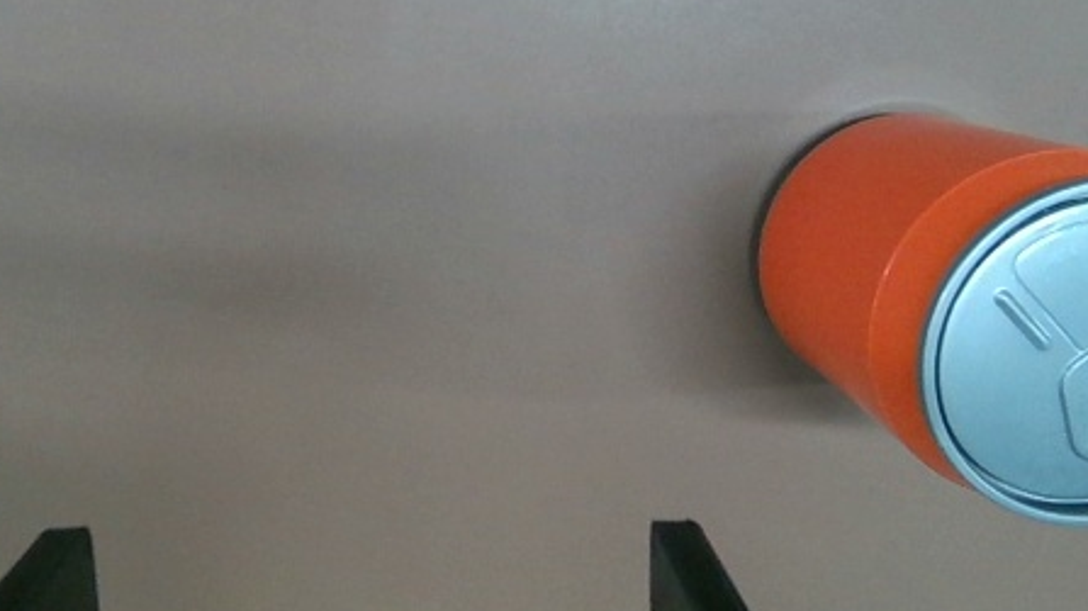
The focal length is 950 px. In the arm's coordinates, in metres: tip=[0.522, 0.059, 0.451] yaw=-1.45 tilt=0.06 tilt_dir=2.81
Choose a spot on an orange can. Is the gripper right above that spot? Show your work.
Orange can: at (1001, 288)
Spot straight below the gripper: (432, 165)
Error right in the picture ≈ 0.260 m
Error up in the picture ≈ -0.029 m
Picture right, in the arm's axes = (cos(yaw), sin(yaw)) = (cos(-1.45), sin(-1.45)) = (0.121, -0.993)
Picture up, in the arm's axes = (-sin(yaw), cos(yaw)) = (0.993, 0.121)
Move = error right · picture right + error up · picture up = 0.260 · (0.121, -0.993) + (-0.029) · (0.993, 0.121) = (0.003, -0.262) m
Goal = tip + move = (0.522, 0.059) + (0.003, -0.262) = (0.525, -0.203) m
Distance to move = √(0.003² + (-0.262)²) = 0.262 m
Lined up (within 0.02 m)? 0.262 ≥ 0.02, so no
